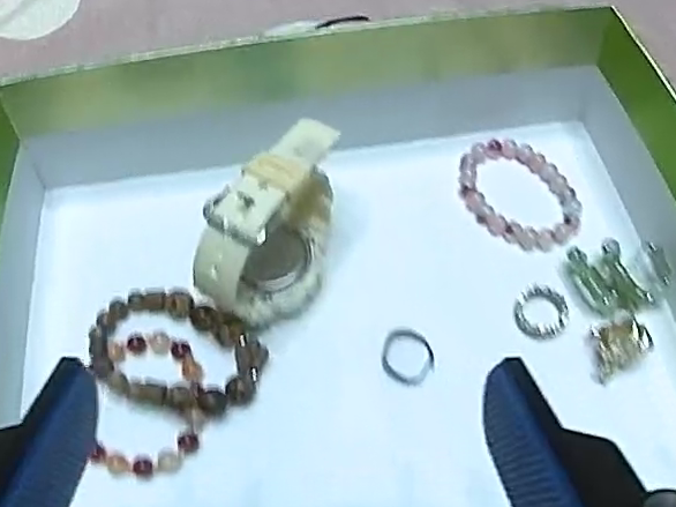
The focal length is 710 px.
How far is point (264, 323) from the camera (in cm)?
27.6
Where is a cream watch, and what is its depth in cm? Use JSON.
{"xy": [271, 271], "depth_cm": 27.3}
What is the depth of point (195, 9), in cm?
41.9
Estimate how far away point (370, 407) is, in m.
0.252
